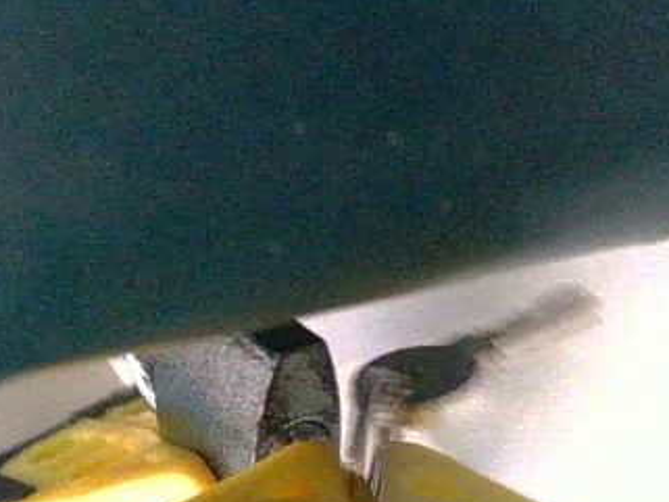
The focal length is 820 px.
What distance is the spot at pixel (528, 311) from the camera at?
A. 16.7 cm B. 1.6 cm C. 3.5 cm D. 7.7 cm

A

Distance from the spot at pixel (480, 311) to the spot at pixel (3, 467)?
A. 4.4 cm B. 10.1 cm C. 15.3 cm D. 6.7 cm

B

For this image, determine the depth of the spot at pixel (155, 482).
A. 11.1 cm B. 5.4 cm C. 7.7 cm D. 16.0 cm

A

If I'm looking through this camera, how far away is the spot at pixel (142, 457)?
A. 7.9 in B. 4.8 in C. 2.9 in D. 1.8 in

B

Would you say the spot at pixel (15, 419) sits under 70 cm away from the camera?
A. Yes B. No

A

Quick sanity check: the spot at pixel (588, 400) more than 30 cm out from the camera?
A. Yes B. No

B

